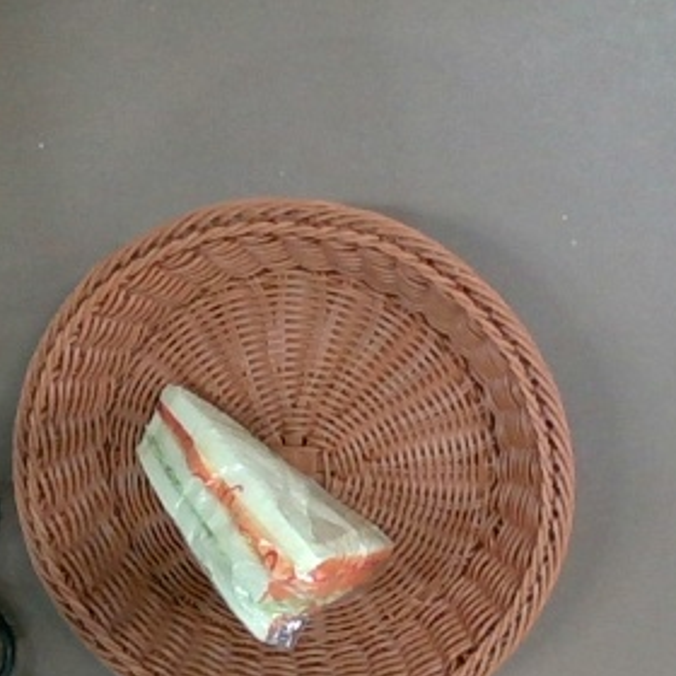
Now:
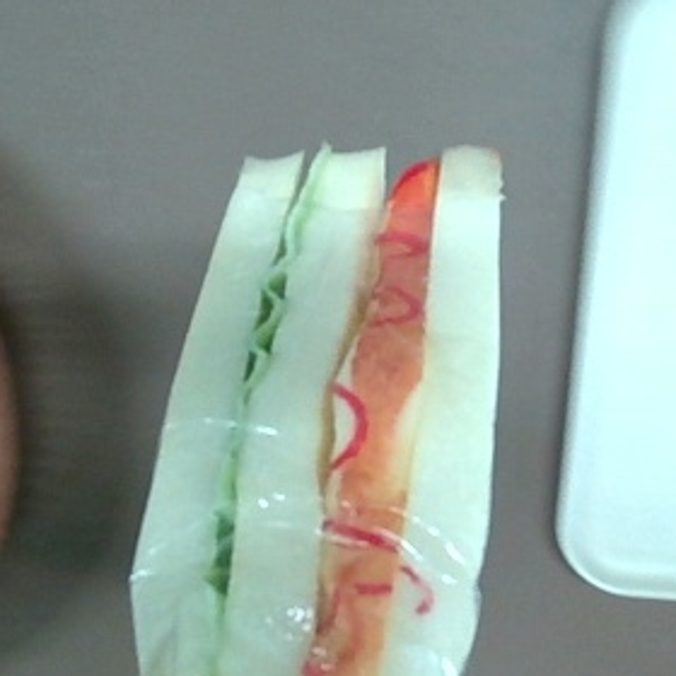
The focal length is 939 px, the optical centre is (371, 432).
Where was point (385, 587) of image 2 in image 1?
out of view
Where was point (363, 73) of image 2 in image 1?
out of view
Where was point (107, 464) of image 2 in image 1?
[606, 474]
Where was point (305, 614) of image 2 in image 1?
out of view
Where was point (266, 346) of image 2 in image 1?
out of view
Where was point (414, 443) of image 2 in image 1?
out of view
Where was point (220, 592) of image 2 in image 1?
out of view
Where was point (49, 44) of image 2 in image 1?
[530, 140]
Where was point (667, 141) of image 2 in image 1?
out of view
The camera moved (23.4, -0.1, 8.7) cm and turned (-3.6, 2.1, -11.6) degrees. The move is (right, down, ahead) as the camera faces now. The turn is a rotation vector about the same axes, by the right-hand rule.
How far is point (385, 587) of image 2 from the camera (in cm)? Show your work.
Same point in image 1: out of view, so can't triangulate
Depth by eye ~ 12.2 cm
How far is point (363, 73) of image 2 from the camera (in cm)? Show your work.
Same point in image 1: out of view, so can't triangulate
Depth by eye ~ 38.7 cm
